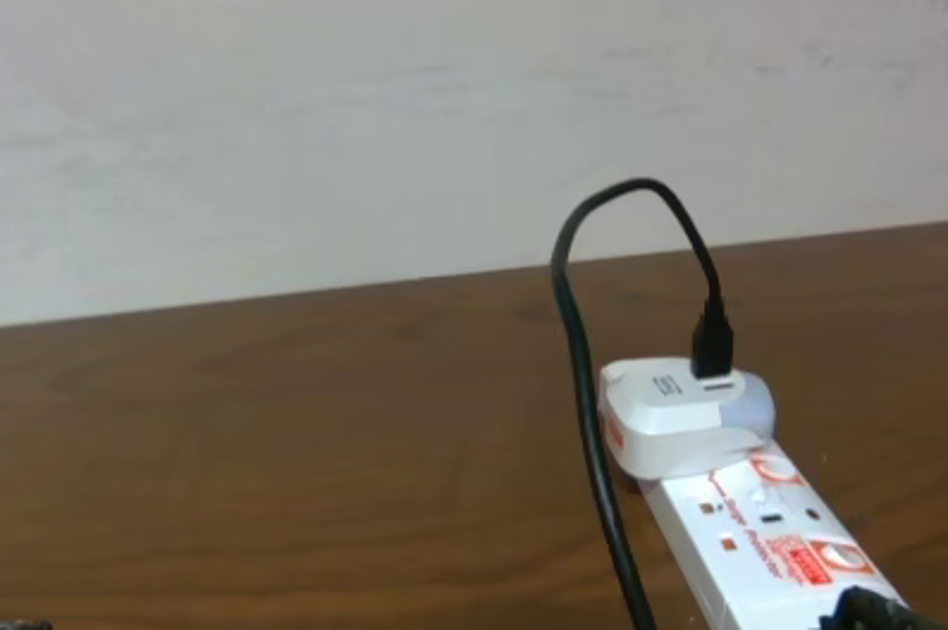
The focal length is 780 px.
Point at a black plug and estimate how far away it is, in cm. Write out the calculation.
Location: (712, 330)
Opposite edges: (712, 301), (712, 375)
Apparent size = 375 − 301 = 74 px
True size ≈ 3.3 cm
Depth = focal length × true size ÷ apparent size = 780 × 3.3 ÷ 74 = 34.8 cm
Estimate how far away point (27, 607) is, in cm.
34.7
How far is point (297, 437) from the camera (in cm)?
44.4
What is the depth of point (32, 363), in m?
0.562
